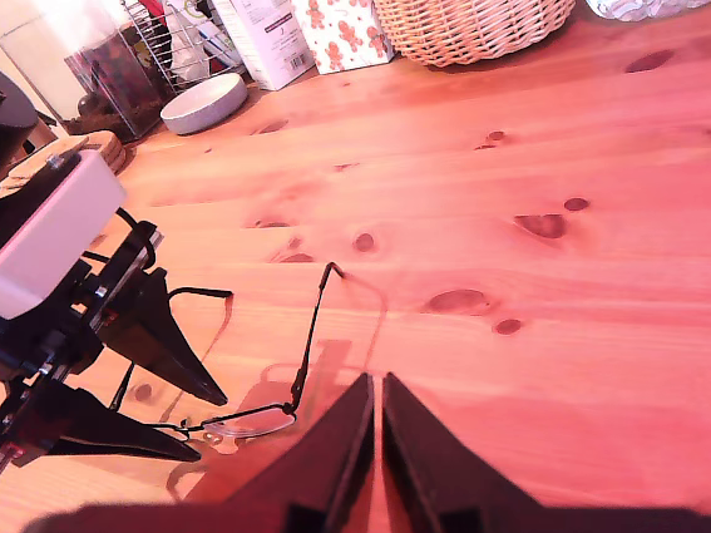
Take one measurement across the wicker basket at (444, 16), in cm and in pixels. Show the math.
True size ~ 19.4 cm
Edges: (380, 16), (567, 16)
Size in the image = 567 - 380 = 187 px
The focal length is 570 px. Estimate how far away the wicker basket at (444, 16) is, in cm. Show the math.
Depth = focal length * true size / size in the image = 570 * 19.4 / 187 = 59.1 cm
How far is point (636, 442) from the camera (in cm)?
23.9
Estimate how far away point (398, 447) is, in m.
0.098
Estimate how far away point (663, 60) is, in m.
0.470
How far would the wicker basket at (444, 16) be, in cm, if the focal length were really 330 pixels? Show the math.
Depth = focal length * true size / size in the image = 330 * 19.4 / 187 = 34.2 cm
